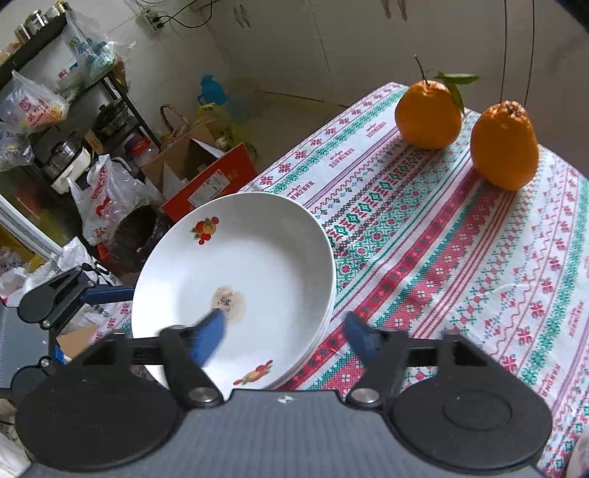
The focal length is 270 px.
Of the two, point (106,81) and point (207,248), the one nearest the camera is point (207,248).
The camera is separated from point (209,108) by 1.072 m.
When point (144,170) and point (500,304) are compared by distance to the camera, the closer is point (500,304).
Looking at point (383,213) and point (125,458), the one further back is point (383,213).
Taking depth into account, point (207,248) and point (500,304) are 0.278 m apart.
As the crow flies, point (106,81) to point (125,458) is 1.693 m.
